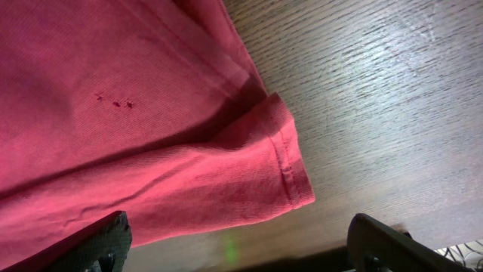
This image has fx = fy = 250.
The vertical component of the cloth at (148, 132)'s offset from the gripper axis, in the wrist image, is 0.02 m up.
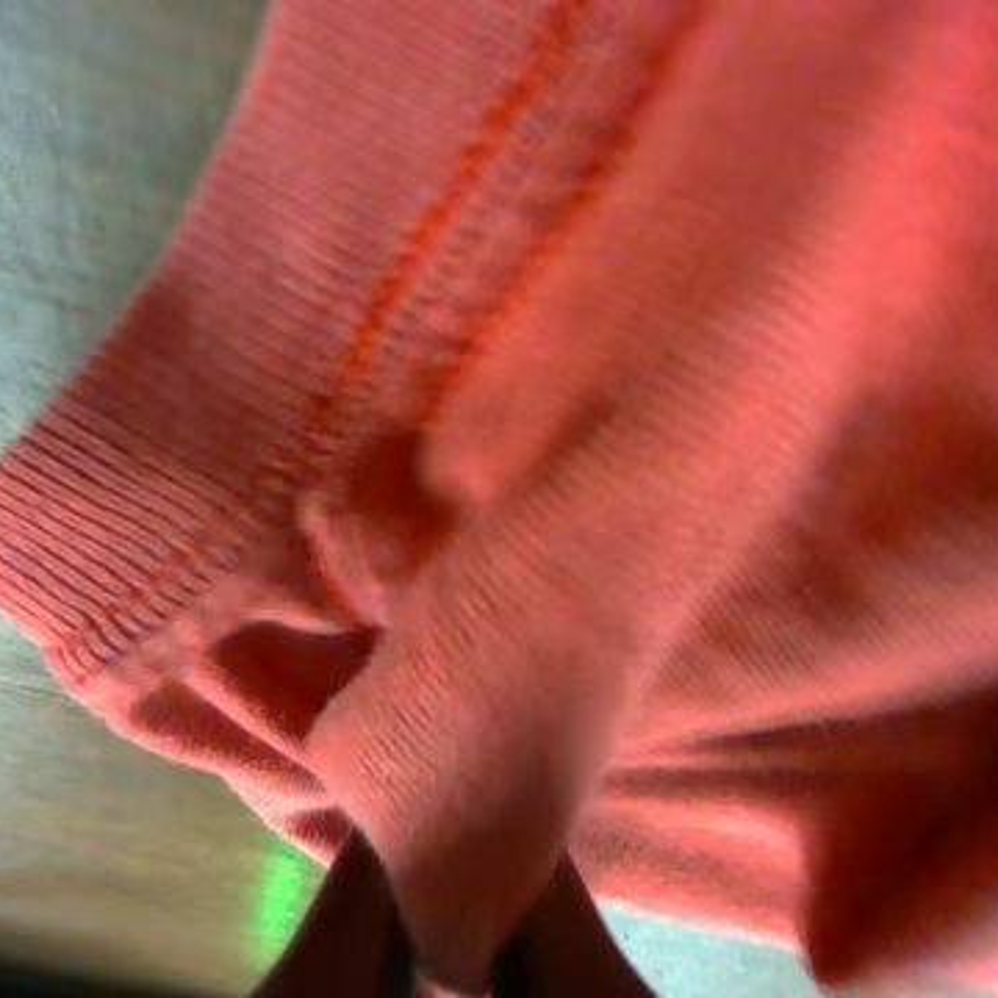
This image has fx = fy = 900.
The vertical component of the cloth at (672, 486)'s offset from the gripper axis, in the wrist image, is 0.04 m up.
